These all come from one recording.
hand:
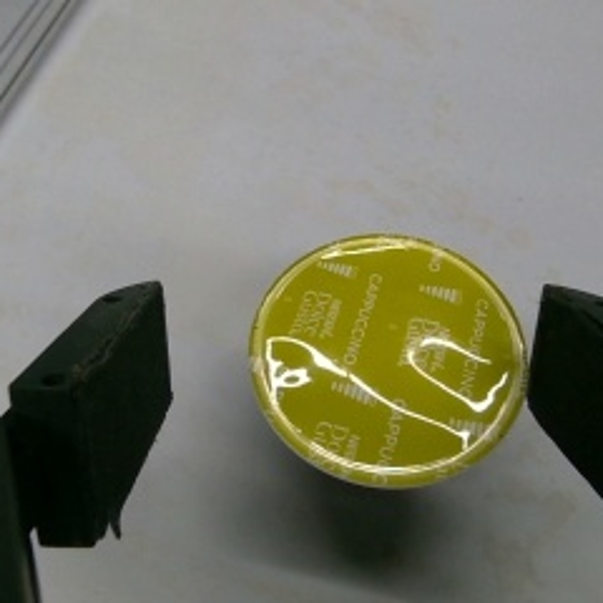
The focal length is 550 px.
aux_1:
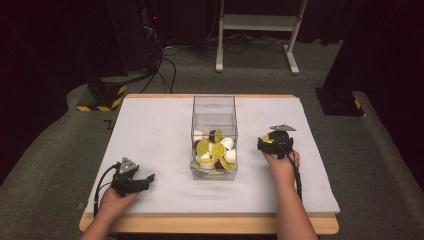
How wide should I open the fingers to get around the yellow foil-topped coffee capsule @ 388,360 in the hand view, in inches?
That'd be about 1.8 inches.

